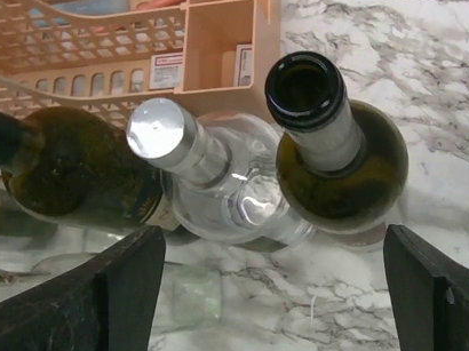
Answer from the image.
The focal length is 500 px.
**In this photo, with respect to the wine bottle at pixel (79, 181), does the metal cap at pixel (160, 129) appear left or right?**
right

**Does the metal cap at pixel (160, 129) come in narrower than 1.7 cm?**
no

